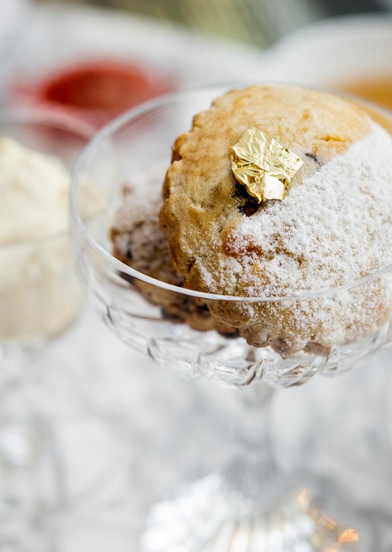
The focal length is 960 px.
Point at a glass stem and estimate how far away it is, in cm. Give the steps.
Pixel: (254, 445)
Opposite edges: (254, 384), (255, 499)
Apparent span = sqrt((255 - 254)^2 + (499 - 384)^2) = 115 px
Physical span: about 4.1 cm
Depth = focal length * physical span / apparent span = 960 * 4.1 / 115 = 34.2 cm
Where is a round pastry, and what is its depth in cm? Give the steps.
Pixel: (155, 262)
Opposite edges: (122, 190), (199, 330)
Apparent span = sqrt((199 - 122)^2 + (330 - 190)^2) = 160 px
Physical span: about 4.4 cm
Depth = focal length * physical span / apparent span = 960 * 4.4 / 160 = 26.4 cm
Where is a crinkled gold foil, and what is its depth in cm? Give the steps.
Pixel: (263, 165)
Opposite edges: (240, 139), (285, 196)
Apparent span = sqrt((285 - 240)^2 + (196 - 139)^2) = 73 px
Physical span: about 1.8 cm
Depth = focal length * physical span / apparent span = 960 * 1.8 / 73 = 23.7 cm
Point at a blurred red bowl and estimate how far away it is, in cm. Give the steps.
Pixel: (93, 89)
Opposite edges: (12, 96), (172, 83)
Apparent span = sqrt((172 - 12)^2 + (96 - 83)^2) = 161 px
Physical span: about 7.7 cm
Depth = focal length * physical span / apparent span = 960 * 7.7 / 161 = 45.9 cm
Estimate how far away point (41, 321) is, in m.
0.324
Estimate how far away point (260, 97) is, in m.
0.258
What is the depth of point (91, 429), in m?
0.361
